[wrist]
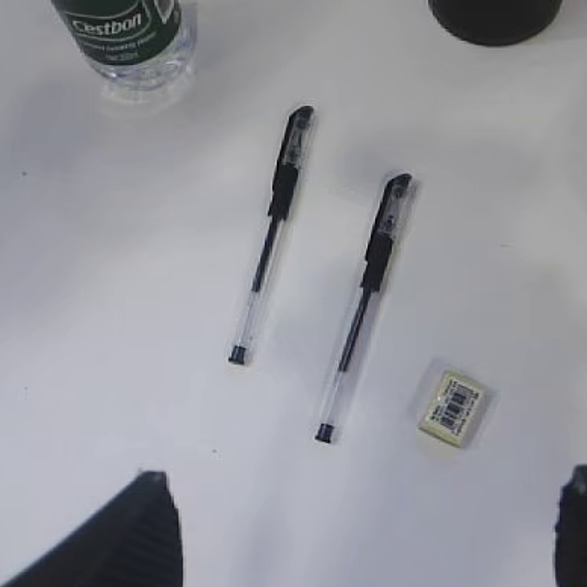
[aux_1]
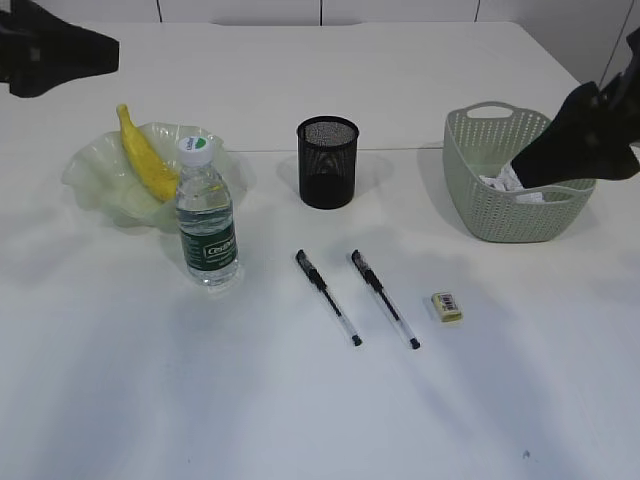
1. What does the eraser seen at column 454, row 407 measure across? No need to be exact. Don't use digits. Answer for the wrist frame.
Three centimetres.
